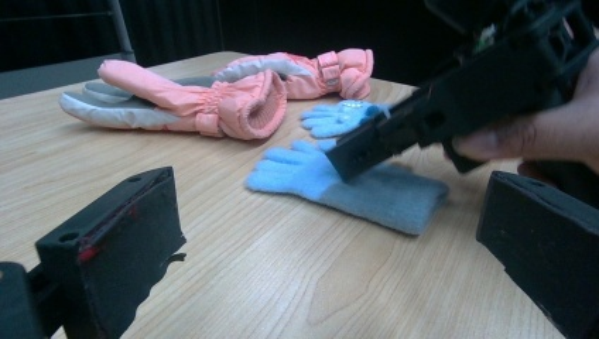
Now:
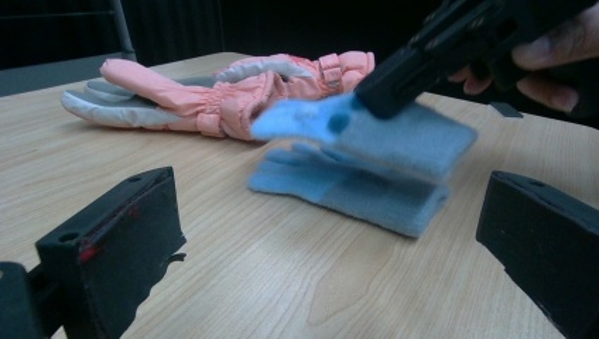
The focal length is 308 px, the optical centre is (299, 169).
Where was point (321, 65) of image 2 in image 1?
[319, 63]
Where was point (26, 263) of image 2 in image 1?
[26, 265]
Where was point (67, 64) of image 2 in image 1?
[66, 65]
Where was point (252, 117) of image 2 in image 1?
[250, 117]
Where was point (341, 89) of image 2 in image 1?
[339, 87]
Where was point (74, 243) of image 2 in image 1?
on the gripper
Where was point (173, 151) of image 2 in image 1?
[172, 152]
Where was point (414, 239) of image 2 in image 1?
[414, 237]
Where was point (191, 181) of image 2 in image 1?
[190, 181]
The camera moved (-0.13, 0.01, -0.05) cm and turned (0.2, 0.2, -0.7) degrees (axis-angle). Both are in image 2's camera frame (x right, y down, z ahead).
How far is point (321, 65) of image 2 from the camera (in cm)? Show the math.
Match in image 1: (319, 63)
Lens distortion: small
Corrected for the turn = (319, 63) rotated by (-0.2, -0.2, 0.7) degrees = (319, 64)
Disparity in x = 319 − 321 = -2 px, too small to triangulate
Depth by eye ≈ 36.8 cm
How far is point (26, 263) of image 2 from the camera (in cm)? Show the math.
Match in image 1: (26, 265)
Lens distortion: small
Corrected for the turn = (26, 265) rotated by (-0.2, -0.2, 0.7) degrees = (23, 263)
Disparity in x = 23 − 26 = -3 px, too small to triangulate
Depth by eye ≈ 16.2 cm
